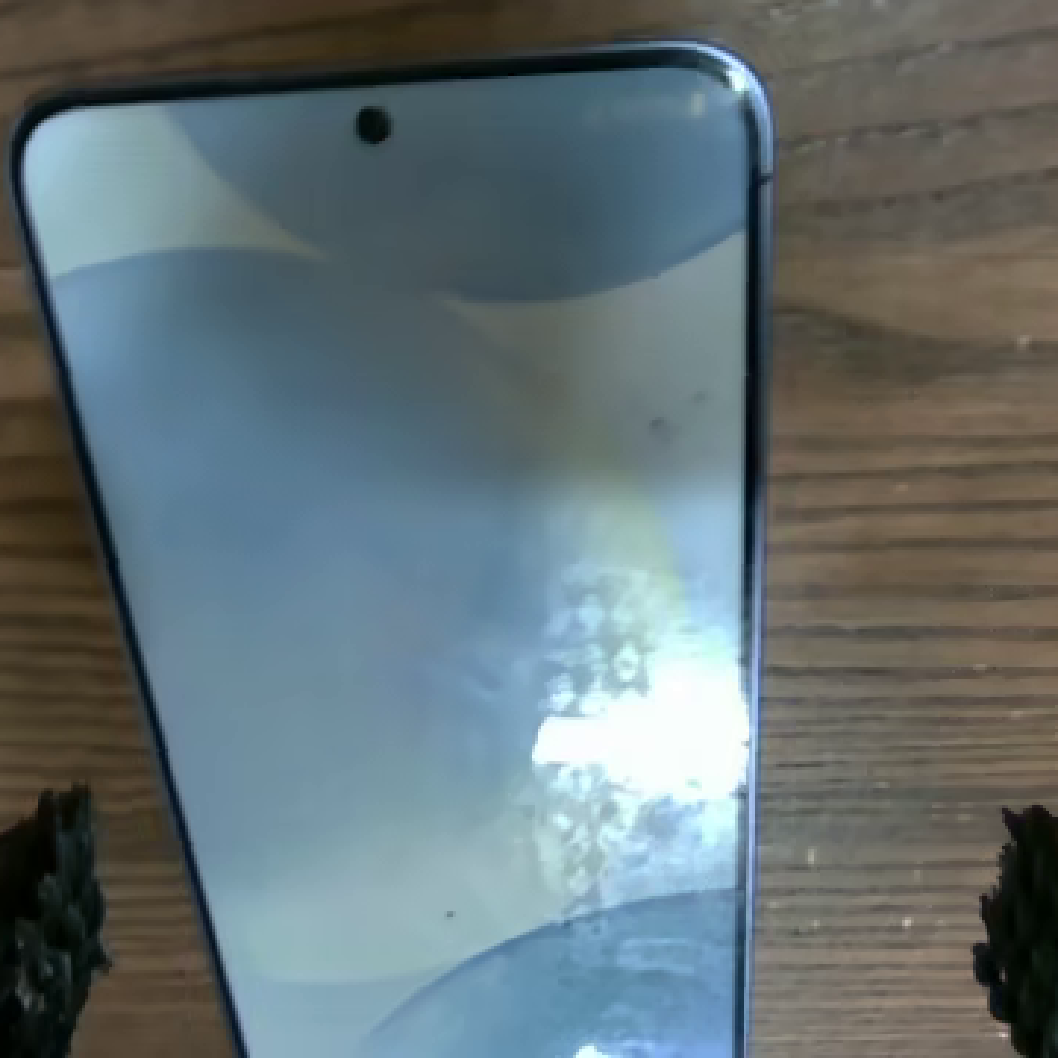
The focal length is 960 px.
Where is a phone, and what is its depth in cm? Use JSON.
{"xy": [401, 277], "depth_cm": 9.8}
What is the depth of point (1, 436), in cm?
11.3
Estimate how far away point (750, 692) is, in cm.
11.7
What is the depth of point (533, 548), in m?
0.109
